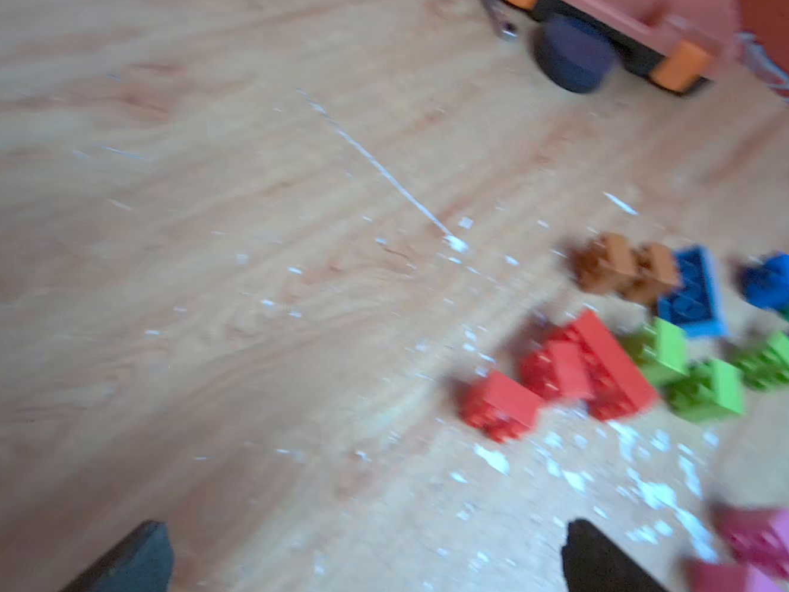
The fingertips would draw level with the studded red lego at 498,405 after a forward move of 10.9 cm.
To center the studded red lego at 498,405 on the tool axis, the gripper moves 7.2 cm right and 5.0 cm down.
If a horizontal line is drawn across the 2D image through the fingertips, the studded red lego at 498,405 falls above it.
